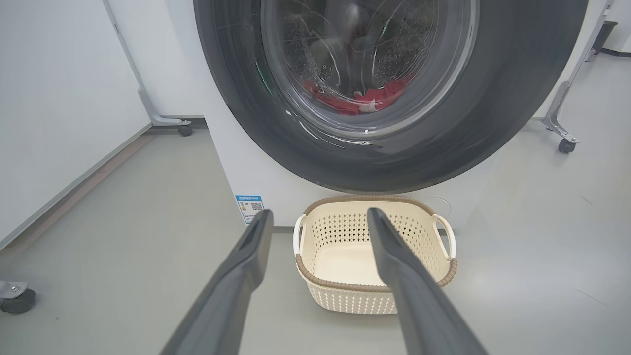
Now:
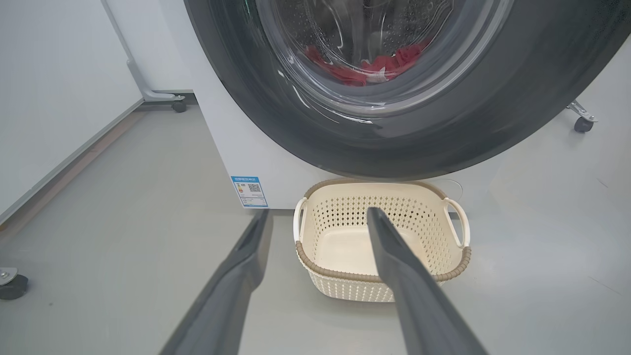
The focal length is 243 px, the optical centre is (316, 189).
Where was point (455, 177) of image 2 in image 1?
[443, 195]
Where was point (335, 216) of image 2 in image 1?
[332, 232]
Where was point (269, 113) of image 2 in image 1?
[273, 137]
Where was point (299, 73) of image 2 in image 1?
[300, 104]
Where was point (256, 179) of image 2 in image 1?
[259, 198]
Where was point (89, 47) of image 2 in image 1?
[104, 75]
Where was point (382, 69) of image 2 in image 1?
[373, 100]
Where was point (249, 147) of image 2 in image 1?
[253, 168]
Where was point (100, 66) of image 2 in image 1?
[114, 93]
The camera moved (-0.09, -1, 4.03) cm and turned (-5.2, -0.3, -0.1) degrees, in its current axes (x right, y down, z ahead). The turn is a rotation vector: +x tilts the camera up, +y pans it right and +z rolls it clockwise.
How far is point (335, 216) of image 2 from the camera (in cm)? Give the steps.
Match in image 1: (332, 232)
Lens distortion: small
With the camera's turn undone = (332, 232) rotated by (5.2, 0.3, 0.1) degrees = (333, 210)
Shift in y = 210 − 216 = -6 px, too small to triangulate
Depth ≈ 58.2 cm
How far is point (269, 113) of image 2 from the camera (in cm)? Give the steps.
Match in image 1: (273, 137)
Lens distortion: small
With the camera's turn undone = (273, 137) rotated by (5.2, 0.3, 0.1) degrees = (273, 113)
Shift in x = 273 − 269 = 4 px, too small to triangulate
Depth ≈ 41.1 cm
